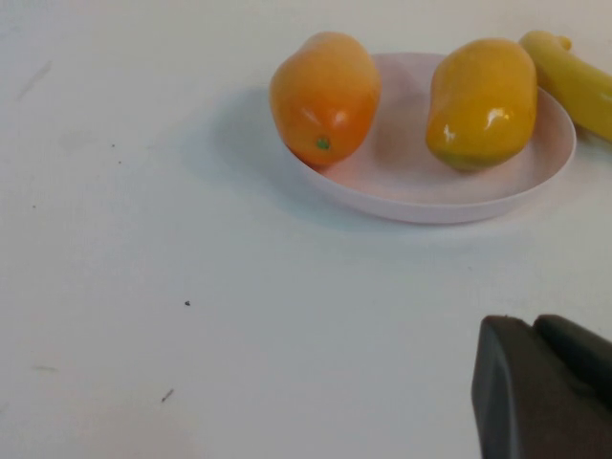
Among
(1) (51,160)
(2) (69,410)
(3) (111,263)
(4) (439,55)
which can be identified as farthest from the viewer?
(4) (439,55)

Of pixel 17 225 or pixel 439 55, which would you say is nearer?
pixel 17 225

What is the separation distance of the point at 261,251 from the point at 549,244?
156 millimetres

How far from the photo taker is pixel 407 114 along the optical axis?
0.409 meters

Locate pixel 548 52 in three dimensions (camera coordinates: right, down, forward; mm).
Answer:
(172, -133, 409)

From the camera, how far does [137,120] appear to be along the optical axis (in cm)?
40.6

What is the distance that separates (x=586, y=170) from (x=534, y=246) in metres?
0.089

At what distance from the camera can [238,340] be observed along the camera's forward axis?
26.7cm

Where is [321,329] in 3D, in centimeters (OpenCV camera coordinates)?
(0.9, 4.1, 27.2)

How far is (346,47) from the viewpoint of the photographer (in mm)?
362

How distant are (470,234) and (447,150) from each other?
0.166 feet

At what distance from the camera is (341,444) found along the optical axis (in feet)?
0.757

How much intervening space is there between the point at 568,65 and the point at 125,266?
1.030 feet

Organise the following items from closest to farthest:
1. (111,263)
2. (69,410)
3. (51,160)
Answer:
(69,410) → (111,263) → (51,160)

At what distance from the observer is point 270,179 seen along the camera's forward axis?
35.8 cm

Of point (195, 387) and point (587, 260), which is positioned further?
point (587, 260)

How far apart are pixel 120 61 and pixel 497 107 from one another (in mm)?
304

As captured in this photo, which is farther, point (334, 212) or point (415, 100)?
point (415, 100)

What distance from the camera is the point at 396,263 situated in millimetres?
304

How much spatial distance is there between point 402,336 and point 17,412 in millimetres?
168

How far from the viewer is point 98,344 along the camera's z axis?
10.43 inches

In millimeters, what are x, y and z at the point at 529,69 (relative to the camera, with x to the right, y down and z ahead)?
(139, -106, 358)

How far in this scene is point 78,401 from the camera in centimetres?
24.4
